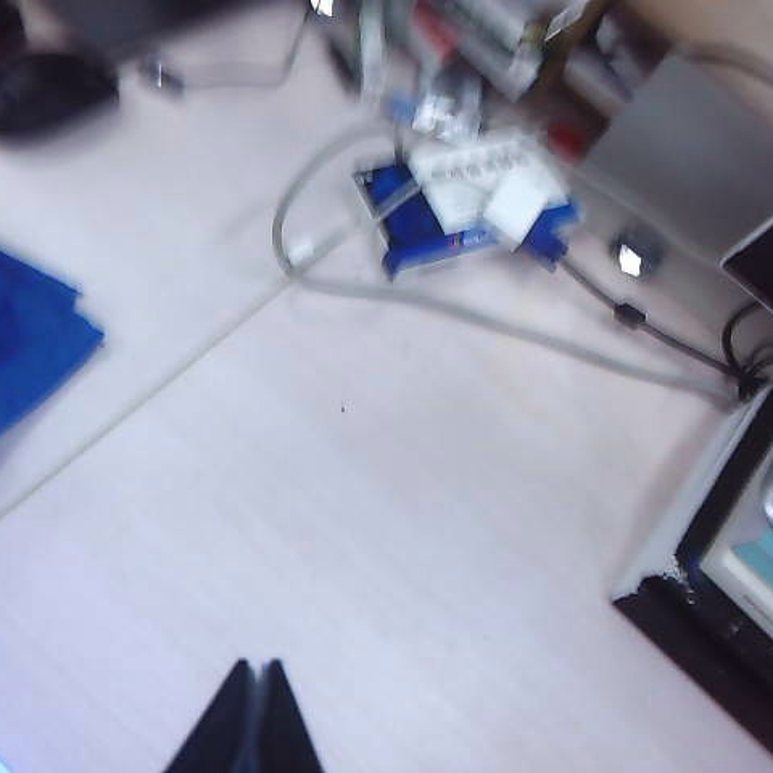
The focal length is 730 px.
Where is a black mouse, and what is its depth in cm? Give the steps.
Location: (42, 89)
Edge pixels: (24, 53), (58, 126)
Apparent size = sqrt((58 - 24)^2 + (126 - 53)^2) = 81 px
Physical size: about 5.9 cm
Distance = focal length * physical size / apparent size = 730 * 5.9 / 81 = 53.2 cm
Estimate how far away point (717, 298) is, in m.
0.62
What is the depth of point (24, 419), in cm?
46.6
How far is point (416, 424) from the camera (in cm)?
53.8
